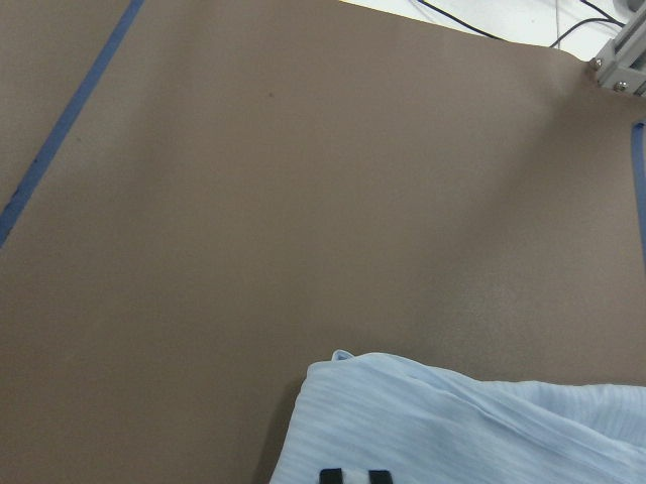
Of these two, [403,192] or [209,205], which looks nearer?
[209,205]

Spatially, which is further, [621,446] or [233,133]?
[233,133]

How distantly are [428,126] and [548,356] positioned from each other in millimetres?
175

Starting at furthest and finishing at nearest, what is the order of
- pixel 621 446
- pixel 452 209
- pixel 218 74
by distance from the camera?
pixel 218 74, pixel 452 209, pixel 621 446

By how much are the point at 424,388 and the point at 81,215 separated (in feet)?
0.713

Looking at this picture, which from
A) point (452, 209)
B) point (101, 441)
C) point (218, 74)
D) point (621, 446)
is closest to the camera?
point (101, 441)

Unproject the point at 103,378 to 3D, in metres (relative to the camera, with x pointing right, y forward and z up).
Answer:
(-0.113, 0.240, -0.069)

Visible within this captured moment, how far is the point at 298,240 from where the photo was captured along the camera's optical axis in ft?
0.947

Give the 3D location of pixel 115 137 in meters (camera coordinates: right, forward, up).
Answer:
(-0.134, 0.303, 0.069)

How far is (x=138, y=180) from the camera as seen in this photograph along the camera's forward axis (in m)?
0.292

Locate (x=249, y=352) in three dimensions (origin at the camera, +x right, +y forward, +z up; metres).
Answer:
(-0.040, 0.255, -0.059)

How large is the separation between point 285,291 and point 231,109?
138 mm

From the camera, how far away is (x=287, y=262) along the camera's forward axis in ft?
0.922

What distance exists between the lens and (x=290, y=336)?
26.2cm

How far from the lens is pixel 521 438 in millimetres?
248

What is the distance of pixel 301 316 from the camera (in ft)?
0.880

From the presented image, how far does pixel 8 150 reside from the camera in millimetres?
289

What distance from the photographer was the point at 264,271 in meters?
0.277

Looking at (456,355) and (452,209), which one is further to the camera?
(452,209)

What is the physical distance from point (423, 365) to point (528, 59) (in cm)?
28.4

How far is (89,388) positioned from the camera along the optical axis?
0.237 m

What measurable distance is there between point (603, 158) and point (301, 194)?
0.756 feet

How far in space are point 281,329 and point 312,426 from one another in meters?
0.059
